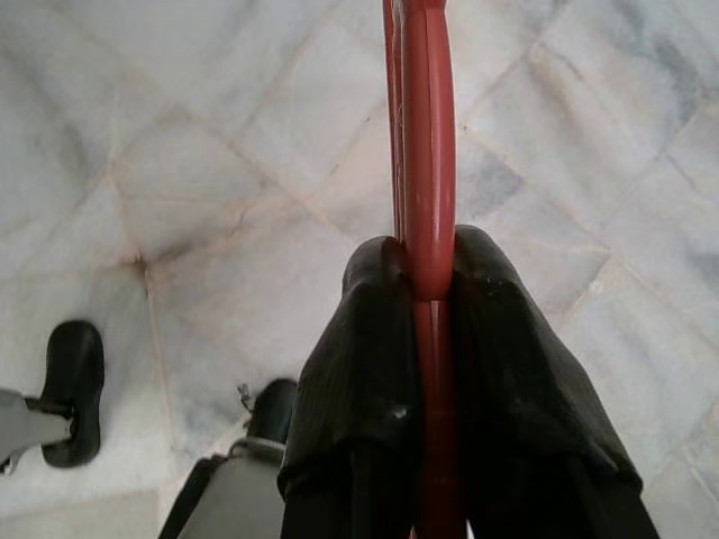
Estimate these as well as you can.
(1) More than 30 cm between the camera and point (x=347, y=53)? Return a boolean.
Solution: true
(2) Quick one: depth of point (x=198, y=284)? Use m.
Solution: 0.651 m
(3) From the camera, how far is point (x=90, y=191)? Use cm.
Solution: 65.5 cm
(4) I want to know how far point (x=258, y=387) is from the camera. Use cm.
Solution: 64.2 cm
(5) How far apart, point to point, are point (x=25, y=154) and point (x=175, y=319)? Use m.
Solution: 0.324 m
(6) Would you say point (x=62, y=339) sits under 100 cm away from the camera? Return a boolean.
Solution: true
